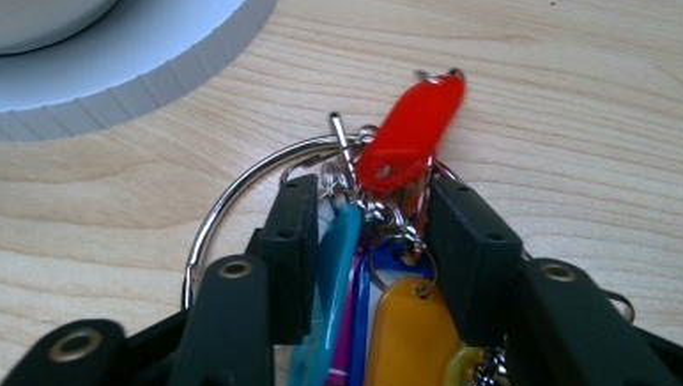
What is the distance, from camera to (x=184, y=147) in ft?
0.423

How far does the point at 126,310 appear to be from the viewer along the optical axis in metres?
0.106

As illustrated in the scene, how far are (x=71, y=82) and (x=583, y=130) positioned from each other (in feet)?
0.557

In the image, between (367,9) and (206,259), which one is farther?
(367,9)

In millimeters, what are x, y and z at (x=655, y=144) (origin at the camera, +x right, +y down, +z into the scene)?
(103, -16, 125)

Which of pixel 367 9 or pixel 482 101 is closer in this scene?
pixel 482 101

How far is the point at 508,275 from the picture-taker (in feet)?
0.227

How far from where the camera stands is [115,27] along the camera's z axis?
13.6cm

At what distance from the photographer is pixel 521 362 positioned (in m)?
0.064

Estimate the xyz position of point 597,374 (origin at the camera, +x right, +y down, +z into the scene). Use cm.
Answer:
(3.1, 2.2, 4.6)

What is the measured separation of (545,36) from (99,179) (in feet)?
0.553

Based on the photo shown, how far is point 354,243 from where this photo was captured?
9.1 cm

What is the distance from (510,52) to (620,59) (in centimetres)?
4.0

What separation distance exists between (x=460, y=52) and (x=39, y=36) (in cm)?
14.2

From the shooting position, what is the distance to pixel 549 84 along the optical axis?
5.40 inches

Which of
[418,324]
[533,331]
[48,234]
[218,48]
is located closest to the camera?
[533,331]

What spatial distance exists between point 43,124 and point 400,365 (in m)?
0.134

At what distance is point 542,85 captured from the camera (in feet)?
0.449

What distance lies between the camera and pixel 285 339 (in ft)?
0.251

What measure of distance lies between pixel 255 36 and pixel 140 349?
4.90 inches

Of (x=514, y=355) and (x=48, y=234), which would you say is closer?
(x=514, y=355)

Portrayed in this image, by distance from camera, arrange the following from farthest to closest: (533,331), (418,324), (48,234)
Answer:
(48,234) > (418,324) > (533,331)

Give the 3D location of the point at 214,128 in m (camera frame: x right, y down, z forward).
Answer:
(-0.043, -0.022, 0.132)
